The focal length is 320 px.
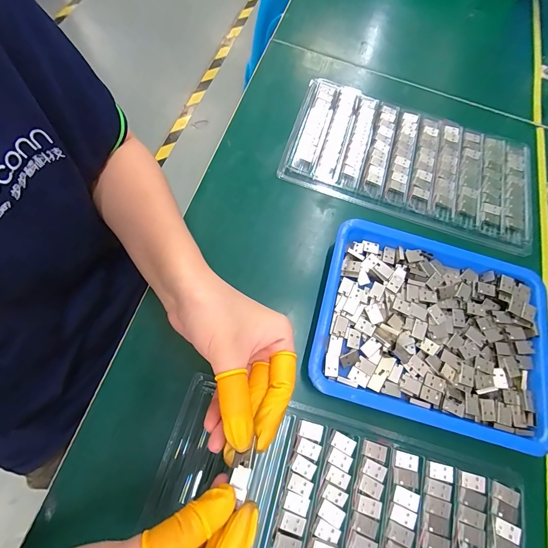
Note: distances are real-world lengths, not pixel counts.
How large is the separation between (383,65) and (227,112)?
156.0 cm

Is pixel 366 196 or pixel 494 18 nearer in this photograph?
pixel 366 196

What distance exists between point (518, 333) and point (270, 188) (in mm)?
287

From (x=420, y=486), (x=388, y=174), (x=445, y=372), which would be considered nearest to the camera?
(x=420, y=486)

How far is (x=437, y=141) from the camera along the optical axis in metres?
0.41

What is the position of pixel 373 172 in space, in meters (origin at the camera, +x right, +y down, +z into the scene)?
(0.116, -0.117, 0.376)

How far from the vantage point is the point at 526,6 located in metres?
0.53

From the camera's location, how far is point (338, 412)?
285 millimetres

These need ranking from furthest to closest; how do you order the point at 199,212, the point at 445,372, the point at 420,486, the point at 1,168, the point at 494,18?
the point at 494,18
the point at 199,212
the point at 445,372
the point at 420,486
the point at 1,168

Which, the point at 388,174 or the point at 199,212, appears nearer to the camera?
the point at 199,212

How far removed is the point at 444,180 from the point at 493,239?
87 millimetres

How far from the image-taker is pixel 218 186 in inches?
13.96

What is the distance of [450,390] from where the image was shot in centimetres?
28.9

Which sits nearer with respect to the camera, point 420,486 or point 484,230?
point 420,486

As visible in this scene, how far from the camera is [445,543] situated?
250 millimetres

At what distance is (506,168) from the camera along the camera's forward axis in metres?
0.40

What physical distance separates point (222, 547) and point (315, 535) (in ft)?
0.39

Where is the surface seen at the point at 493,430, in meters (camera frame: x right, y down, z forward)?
(0.184, 0.131, 0.271)

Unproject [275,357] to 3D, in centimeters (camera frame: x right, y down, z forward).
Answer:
(0.1, 5.8, 22.4)

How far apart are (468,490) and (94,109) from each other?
1.457 feet

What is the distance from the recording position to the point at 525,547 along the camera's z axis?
0.25 metres

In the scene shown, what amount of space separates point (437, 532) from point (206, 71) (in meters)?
1.75

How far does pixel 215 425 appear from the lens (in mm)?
203
